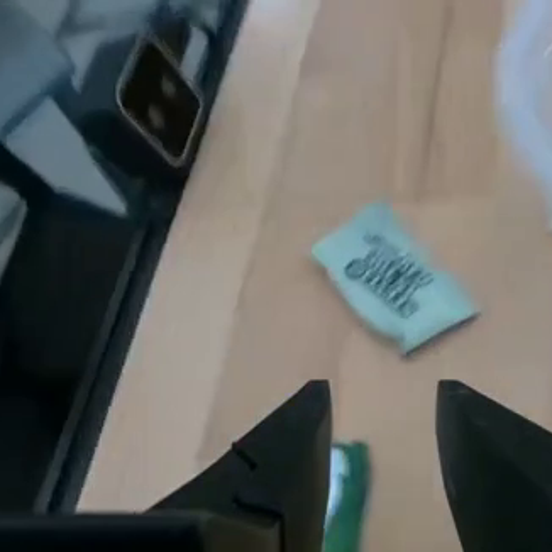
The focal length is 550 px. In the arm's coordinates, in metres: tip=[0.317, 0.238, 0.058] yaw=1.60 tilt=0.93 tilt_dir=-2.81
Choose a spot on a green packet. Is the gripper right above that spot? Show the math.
Green packet: pixel (405, 297)
Going straight down, the gripper lands at: (441, 469)
Offset right in the image ≈ -0.006 m
Offset up in the image ≈ 0.057 m
Image right, in the arm's axes = (cos(yaw), sin(yaw)) = (cos(1.60), sin(1.60)) = (-0.029, 1.000)
Image up, in the arm's axes = (-sin(yaw), cos(yaw)) = (-1.000, -0.029)
Move = offset right × image right + offset up × image up = -0.006 × (-0.029, 1.000) + 0.057 × (-1.000, -0.029) = (-0.057, -0.008) m
Goal = tip + move = (0.317, 0.238) + (-0.057, -0.008) = (0.260, 0.230) m
Length of the move = √((-0.057)² + (-0.008)²) = 0.058 m
Lined up (within 0.02 m)? 0.058 ≥ 0.02, so no
